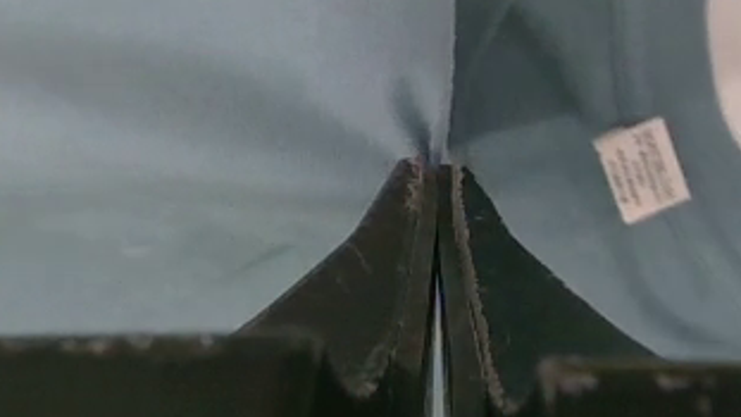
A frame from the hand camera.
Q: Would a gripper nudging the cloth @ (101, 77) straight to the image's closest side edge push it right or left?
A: left
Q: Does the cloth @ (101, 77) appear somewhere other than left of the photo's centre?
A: no
